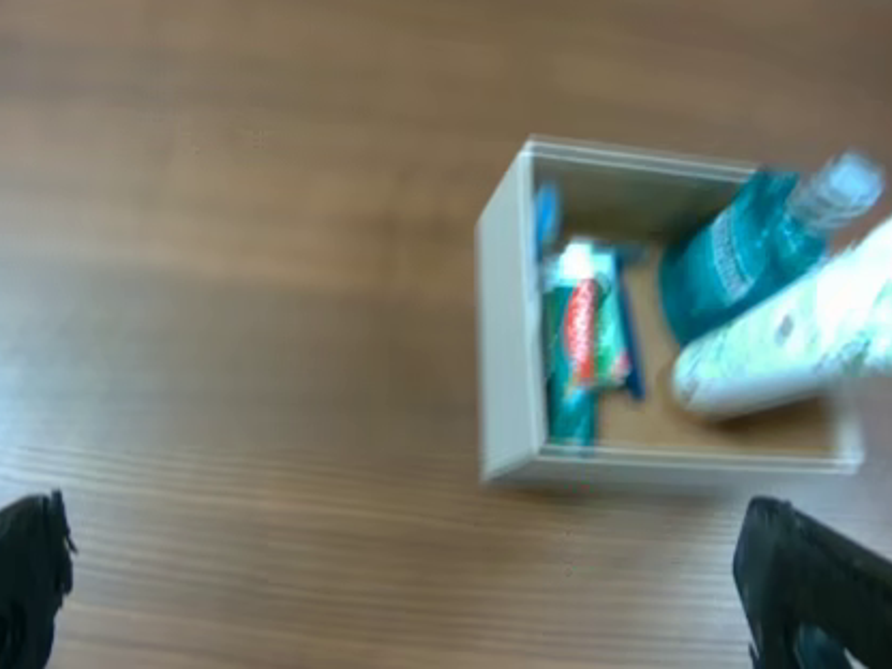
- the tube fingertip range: 32 centimetres
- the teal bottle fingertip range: 39 centimetres
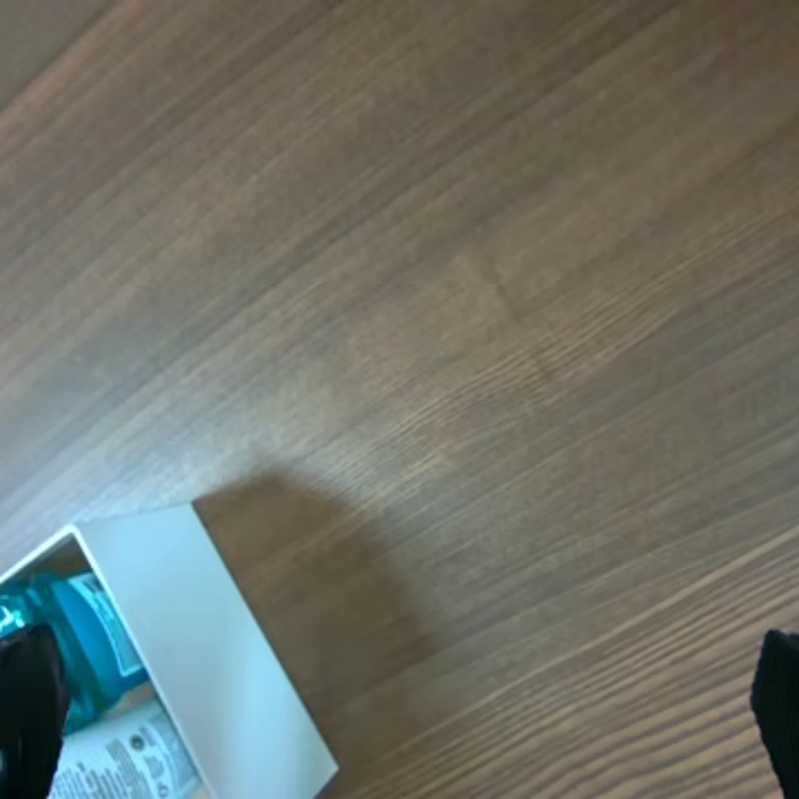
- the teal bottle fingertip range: 32 centimetres
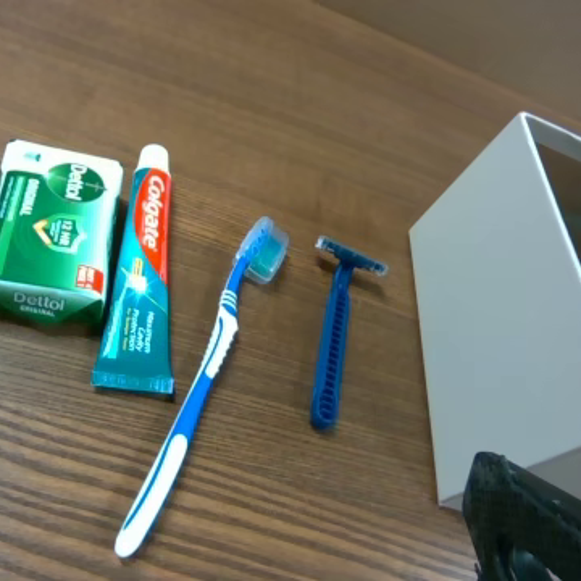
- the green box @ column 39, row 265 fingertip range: 15 centimetres
